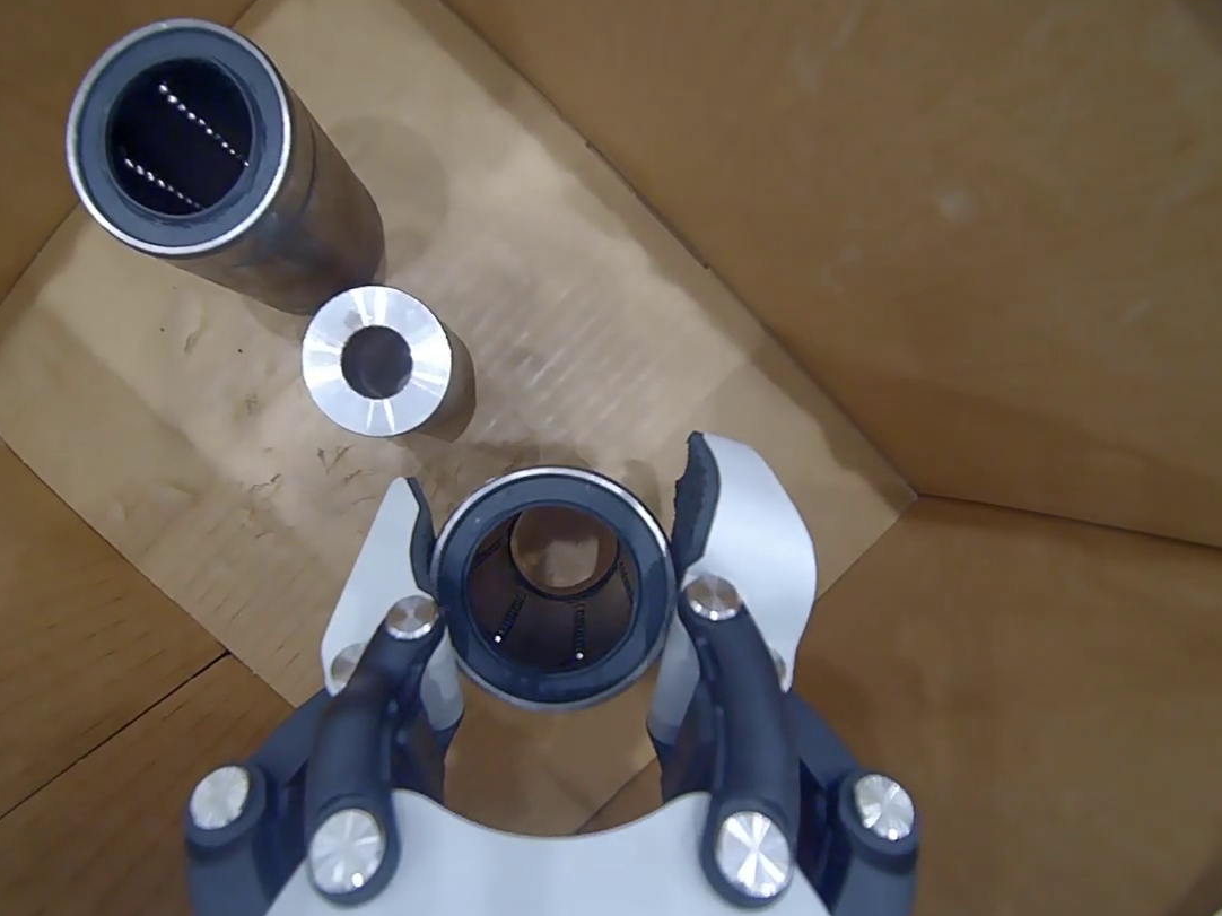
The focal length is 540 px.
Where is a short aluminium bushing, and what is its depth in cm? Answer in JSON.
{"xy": [378, 359], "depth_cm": 14.0}
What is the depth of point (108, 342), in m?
0.179
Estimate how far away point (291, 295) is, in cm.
15.4
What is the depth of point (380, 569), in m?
0.097
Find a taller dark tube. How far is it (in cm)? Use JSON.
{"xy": [179, 148], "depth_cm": 12.7}
